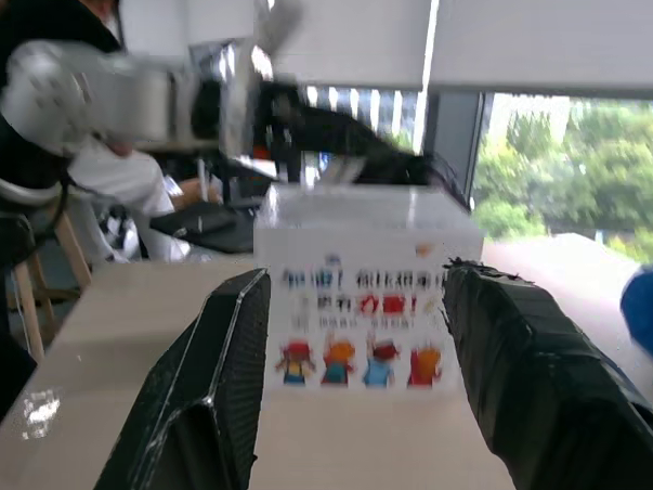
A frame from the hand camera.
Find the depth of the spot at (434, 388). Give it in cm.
35.1
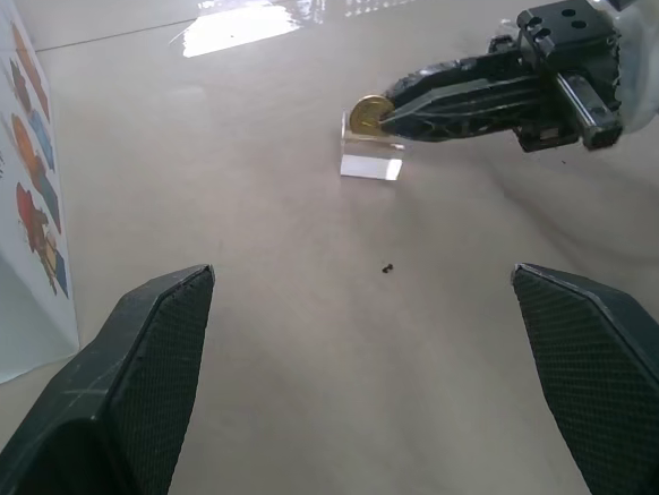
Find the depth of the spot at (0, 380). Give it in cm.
15.2
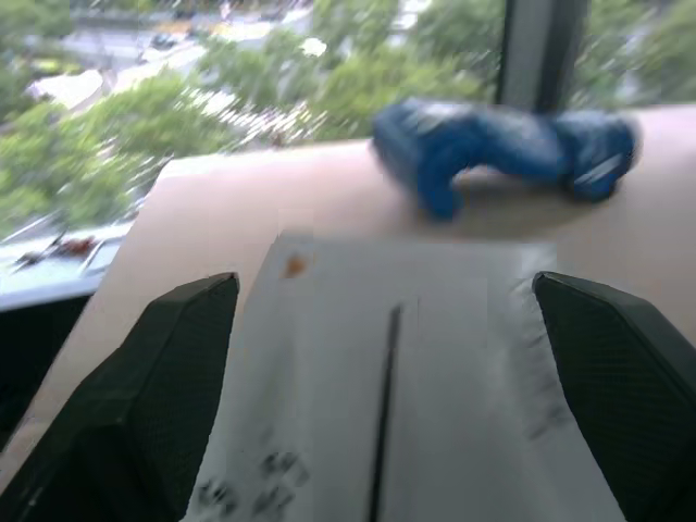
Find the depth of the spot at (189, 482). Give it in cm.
7.1
